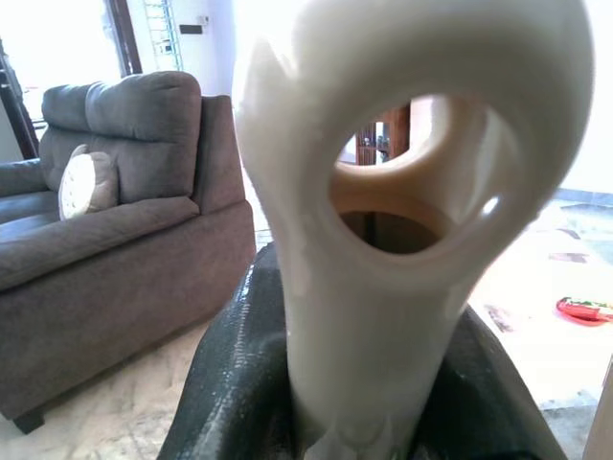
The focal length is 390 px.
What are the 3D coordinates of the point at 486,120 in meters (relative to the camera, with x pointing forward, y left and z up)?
(0.071, -0.032, 0.019)

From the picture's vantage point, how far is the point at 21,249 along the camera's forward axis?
85.1cm

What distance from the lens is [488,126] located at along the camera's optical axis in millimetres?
71

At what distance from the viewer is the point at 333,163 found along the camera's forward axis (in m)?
0.070

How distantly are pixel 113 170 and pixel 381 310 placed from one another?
1.274 metres

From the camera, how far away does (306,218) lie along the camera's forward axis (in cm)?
7.0

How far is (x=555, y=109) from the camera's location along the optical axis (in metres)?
0.068

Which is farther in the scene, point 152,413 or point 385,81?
point 152,413

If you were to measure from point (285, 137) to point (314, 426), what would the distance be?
4.9 cm

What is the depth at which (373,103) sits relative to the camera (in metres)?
0.066

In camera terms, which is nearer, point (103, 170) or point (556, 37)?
point (556, 37)

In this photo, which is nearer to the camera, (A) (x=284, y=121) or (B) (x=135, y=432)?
(A) (x=284, y=121)

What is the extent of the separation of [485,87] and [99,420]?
1.227m

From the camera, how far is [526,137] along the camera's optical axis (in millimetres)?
70

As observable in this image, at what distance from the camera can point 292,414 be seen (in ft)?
0.204

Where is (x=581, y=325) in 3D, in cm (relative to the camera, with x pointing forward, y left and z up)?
(118.6, -83.0, -30.0)

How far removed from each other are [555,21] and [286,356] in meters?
0.069

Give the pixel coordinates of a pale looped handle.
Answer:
[402,192]
